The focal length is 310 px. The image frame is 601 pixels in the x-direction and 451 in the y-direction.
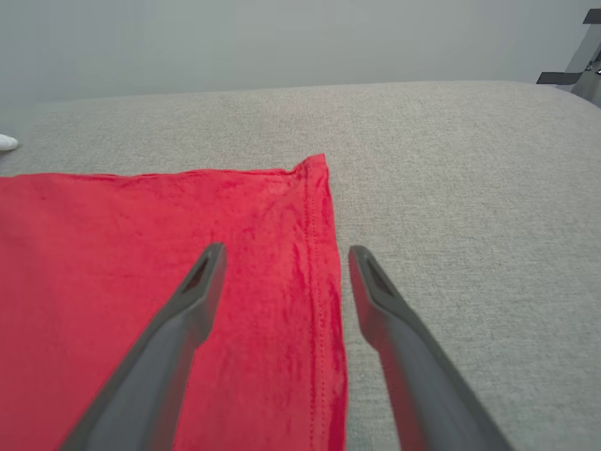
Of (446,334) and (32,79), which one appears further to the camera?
(32,79)

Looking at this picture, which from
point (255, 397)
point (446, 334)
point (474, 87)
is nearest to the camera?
point (255, 397)

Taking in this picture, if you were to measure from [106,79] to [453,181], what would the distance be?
0.570 metres

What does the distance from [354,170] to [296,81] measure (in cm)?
32.8

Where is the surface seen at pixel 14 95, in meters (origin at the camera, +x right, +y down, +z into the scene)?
(-0.553, -0.252, 0.533)

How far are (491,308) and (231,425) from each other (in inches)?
5.28

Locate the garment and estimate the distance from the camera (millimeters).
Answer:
(63, 251), 168 millimeters

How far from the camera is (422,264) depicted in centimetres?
17.4

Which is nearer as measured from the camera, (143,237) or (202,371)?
(202,371)

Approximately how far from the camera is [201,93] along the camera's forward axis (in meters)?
0.315

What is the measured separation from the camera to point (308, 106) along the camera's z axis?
28.6 centimetres

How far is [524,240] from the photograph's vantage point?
188 millimetres

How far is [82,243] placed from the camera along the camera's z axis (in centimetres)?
17.2

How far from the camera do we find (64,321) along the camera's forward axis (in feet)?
0.470

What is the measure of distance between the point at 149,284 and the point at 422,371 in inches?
5.46

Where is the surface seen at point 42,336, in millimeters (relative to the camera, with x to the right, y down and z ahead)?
(-127, 55, 139)

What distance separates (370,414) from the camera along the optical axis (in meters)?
0.130

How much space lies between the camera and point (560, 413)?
0.435 feet
